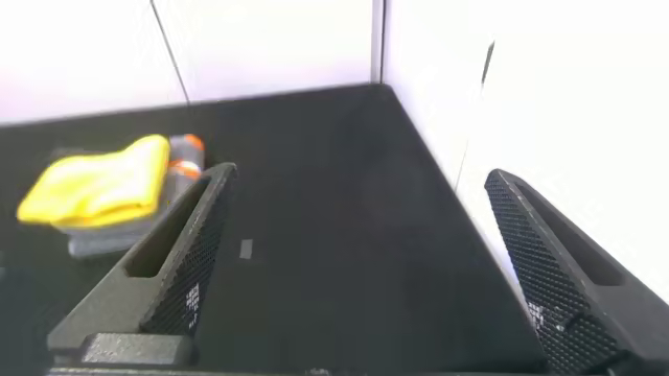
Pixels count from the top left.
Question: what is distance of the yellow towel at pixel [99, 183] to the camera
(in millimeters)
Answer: Somewhere near 422 millimeters.

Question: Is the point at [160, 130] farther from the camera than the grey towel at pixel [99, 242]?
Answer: yes

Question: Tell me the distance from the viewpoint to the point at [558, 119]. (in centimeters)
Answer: Estimated at 29.4 centimeters.

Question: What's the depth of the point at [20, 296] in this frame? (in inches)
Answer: About 15.5 inches from the camera.

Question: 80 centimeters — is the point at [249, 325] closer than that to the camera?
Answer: yes

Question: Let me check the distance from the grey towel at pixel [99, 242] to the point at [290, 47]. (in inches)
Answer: I'd say 19.1 inches.

